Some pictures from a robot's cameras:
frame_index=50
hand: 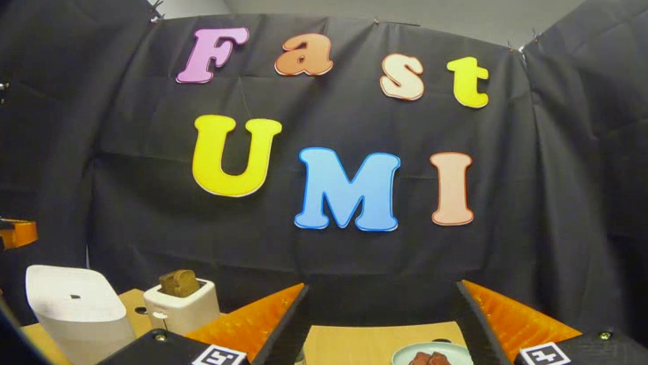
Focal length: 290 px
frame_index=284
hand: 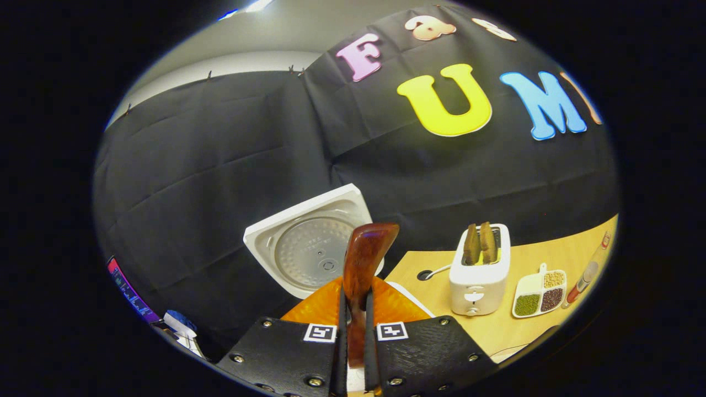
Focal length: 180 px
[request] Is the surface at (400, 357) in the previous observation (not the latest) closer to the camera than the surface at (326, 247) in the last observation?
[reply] no
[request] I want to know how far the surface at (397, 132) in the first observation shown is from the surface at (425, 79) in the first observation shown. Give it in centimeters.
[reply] 30.7
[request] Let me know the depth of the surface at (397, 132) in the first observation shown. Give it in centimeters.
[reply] 99.6
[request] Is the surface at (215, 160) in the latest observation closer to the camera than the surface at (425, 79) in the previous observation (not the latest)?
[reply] yes
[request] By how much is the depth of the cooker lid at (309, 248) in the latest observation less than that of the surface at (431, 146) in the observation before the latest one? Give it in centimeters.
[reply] 68.0
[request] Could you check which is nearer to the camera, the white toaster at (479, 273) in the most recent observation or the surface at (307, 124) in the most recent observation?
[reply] white toaster at (479, 273) in the most recent observation
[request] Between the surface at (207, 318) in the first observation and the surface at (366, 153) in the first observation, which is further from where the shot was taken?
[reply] surface at (366, 153) in the first observation
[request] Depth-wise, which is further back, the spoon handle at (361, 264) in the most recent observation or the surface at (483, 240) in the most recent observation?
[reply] surface at (483, 240) in the most recent observation
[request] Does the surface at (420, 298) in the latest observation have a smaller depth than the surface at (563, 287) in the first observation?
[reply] yes
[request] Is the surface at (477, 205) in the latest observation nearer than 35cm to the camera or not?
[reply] no
